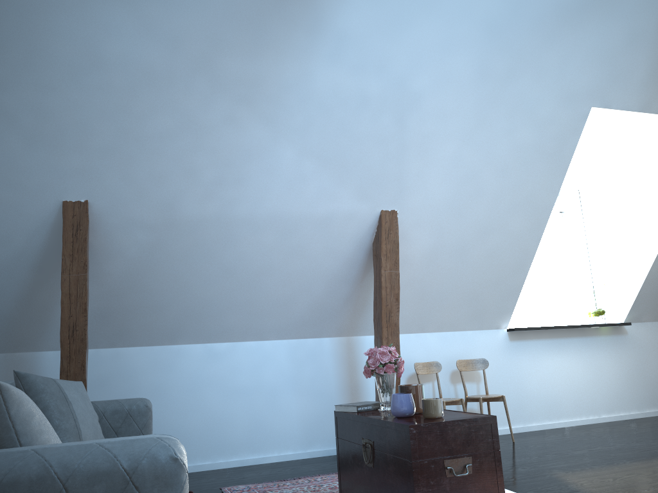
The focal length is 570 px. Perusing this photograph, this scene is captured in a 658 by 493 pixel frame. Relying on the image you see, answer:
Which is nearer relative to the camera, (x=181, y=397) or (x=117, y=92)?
(x=117, y=92)

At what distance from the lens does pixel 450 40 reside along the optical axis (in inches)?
152

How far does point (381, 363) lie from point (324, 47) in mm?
2003

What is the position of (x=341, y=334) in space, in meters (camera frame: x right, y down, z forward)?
(0.11, 0.76, 4.87)

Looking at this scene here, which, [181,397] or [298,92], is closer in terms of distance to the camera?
[298,92]

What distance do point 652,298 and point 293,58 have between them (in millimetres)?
4542

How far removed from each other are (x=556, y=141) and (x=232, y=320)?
292cm

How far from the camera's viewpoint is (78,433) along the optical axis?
2835 millimetres

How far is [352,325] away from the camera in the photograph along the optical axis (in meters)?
4.86

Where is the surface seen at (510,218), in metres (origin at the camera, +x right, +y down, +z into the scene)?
(1.52, -0.23, 4.78)

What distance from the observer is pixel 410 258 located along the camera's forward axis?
468 centimetres

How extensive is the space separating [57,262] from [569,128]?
3920 millimetres

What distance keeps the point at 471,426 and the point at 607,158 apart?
433 centimetres

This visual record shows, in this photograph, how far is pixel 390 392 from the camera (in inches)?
120

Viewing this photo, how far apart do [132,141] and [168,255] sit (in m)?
0.86

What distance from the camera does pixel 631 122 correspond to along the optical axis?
15.9 feet

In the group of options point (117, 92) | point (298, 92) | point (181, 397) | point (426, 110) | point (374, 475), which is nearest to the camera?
point (374, 475)

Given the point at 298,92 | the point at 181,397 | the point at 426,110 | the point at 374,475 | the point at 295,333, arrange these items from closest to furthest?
the point at 374,475 → the point at 298,92 → the point at 426,110 → the point at 181,397 → the point at 295,333

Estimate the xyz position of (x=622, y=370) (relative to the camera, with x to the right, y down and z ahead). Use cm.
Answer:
(299, 127, 580)

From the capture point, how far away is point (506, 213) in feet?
15.6

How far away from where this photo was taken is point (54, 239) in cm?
374

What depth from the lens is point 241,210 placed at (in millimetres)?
4031

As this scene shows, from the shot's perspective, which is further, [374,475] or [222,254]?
[222,254]
